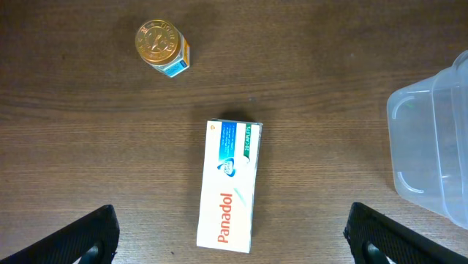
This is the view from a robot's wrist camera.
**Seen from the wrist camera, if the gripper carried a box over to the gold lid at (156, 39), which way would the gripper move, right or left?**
left

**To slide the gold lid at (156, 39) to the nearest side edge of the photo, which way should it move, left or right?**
left

